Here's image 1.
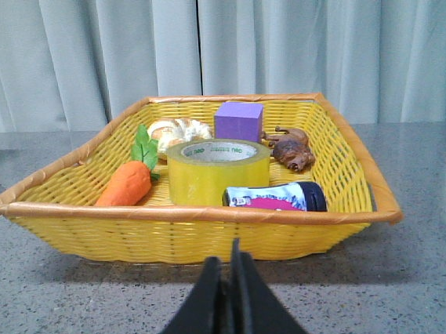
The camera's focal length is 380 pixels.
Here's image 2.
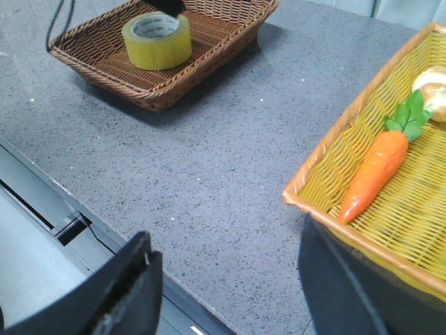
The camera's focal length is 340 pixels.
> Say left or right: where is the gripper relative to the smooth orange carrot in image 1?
right
